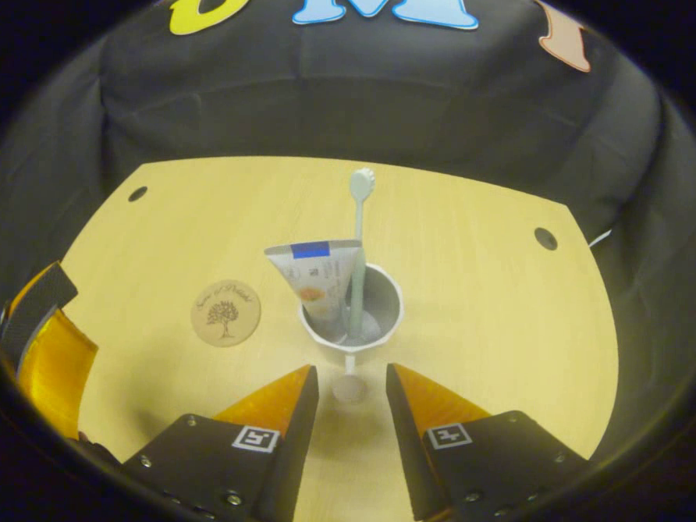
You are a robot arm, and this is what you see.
**Question:** Depth estimate for the round brown coaster at (x=225, y=312), please. Report lengths in cm. Just the number.
**Answer:** 26.1

**Question:** From the camera, how far is the pale wooden desktop at (x=477, y=301), in cm? Just the number.
**Answer:** 27.8

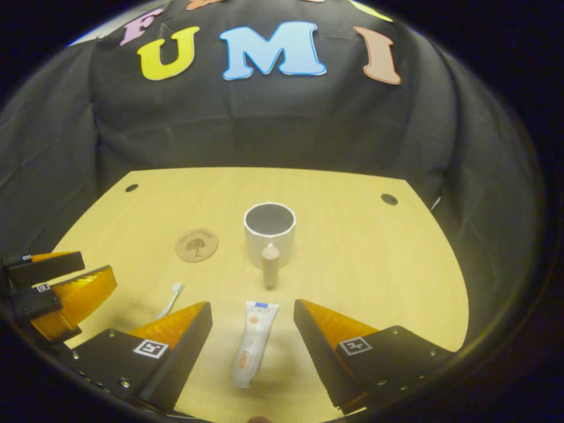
**Question:** Depth estimate for the surface at (x=376, y=176), please. Report lengths in cm. Just the number.
**Answer:** 62.1

**Question:** From the camera, how far is the round cork coaster at (x=196, y=244), in cm? Just the number.
**Answer:** 33.8

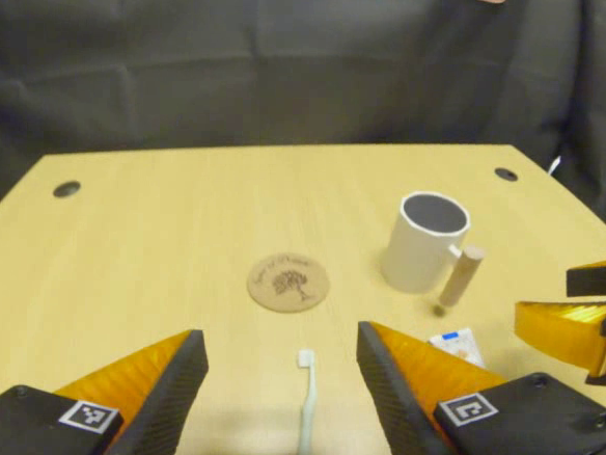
**Question:** Depth estimate for the light wooden desktop at (x=111, y=255), please. Report lengths in cm. Just the number.
**Answer:** 39.5

**Question:** From the camera, how far is the slim white toothbrush at (x=306, y=421), in cm? Just the number.
**Answer:** 24.5

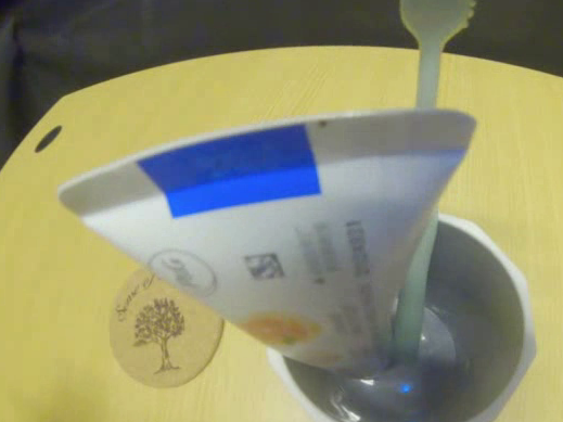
**Question:** Depth estimate for the white cup at (x=511, y=324), please. Report lengths in cm. Just the number.
**Answer:** 8.1

**Question:** From the camera, how far is the surface at (x=494, y=385), in cm? Just the number.
**Answer:** 7.4

